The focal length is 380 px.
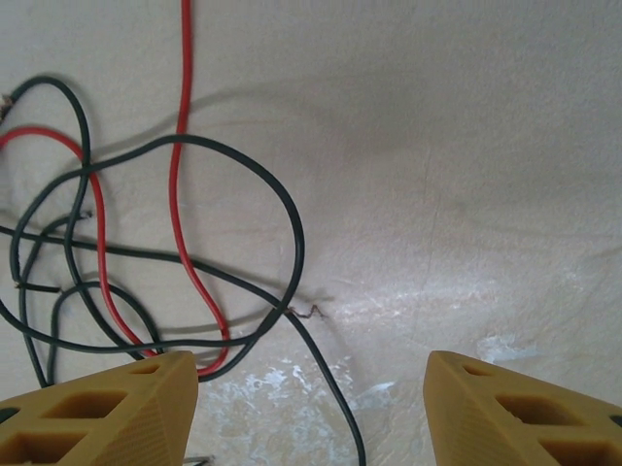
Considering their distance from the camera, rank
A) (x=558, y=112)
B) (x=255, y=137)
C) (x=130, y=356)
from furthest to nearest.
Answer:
1. (x=130, y=356)
2. (x=255, y=137)
3. (x=558, y=112)

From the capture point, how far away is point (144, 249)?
0.178 metres

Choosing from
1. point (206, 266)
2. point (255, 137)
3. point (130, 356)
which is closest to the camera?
point (255, 137)

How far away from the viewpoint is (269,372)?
0.180 meters

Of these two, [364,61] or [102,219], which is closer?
[364,61]

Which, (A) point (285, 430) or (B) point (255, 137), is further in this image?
(A) point (285, 430)

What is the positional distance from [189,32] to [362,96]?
2.79 inches

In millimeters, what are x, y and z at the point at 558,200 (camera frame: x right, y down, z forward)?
(85, -10, 129)

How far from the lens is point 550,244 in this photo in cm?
13.3

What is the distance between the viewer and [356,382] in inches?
6.65

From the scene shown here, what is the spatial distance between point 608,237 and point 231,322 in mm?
151

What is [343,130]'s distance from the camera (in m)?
0.141

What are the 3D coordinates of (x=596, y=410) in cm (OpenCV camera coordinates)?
(4.9, 3.1, 6.5)

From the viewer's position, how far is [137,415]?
0.214 feet

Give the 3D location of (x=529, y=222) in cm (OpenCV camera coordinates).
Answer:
(7.7, -0.3, 13.3)

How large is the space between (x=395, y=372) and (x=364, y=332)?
2.2 centimetres

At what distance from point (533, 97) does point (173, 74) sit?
131 millimetres

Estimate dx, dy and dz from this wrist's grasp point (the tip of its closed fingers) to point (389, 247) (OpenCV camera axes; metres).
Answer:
(0.030, -0.028, 0.055)

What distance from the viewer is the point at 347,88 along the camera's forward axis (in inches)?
5.37

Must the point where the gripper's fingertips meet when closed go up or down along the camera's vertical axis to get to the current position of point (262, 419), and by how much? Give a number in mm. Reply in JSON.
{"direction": "down", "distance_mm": 60}

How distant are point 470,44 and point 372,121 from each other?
0.039m

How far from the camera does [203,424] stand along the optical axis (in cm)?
20.0

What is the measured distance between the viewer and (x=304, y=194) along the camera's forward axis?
0.496 ft

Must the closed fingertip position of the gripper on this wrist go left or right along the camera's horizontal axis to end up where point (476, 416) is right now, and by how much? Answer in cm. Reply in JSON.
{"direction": "right", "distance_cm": 2.9}

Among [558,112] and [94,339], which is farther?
[94,339]

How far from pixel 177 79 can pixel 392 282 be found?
0.385 feet

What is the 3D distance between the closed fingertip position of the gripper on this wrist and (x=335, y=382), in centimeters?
8.6
